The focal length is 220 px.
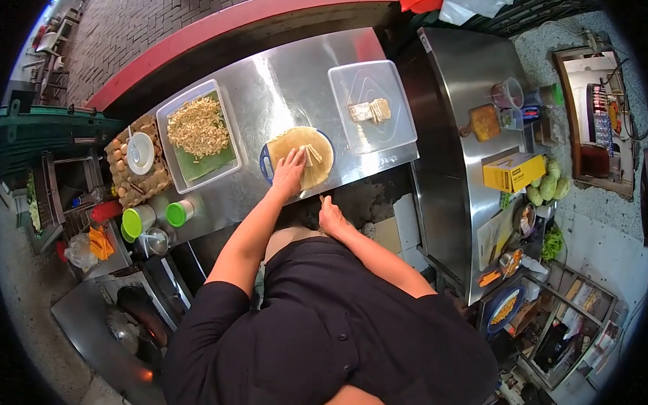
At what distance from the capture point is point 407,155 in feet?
2.664

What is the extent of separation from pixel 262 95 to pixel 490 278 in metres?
1.482

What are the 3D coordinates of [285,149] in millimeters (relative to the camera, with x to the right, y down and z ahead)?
(-136, -186, 744)

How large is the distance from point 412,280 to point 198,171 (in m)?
0.782

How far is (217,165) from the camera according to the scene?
2.424ft

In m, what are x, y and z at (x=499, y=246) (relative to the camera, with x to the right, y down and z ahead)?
(0.975, 0.251, 0.913)

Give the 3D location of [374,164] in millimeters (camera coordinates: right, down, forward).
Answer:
(193, -143, 812)

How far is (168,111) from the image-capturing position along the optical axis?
0.667 meters

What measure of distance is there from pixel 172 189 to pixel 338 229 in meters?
0.692

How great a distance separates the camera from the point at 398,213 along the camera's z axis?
168.2 cm

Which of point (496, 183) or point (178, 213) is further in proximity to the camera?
point (496, 183)

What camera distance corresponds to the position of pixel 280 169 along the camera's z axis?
684mm

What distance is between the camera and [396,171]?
1.564 metres

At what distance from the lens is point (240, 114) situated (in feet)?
2.331

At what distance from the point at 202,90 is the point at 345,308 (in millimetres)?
853

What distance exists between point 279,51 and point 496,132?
1.039m

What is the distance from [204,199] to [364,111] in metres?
0.690

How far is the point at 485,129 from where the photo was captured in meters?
0.758

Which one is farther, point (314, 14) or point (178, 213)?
point (314, 14)

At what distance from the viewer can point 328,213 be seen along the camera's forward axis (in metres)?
0.688
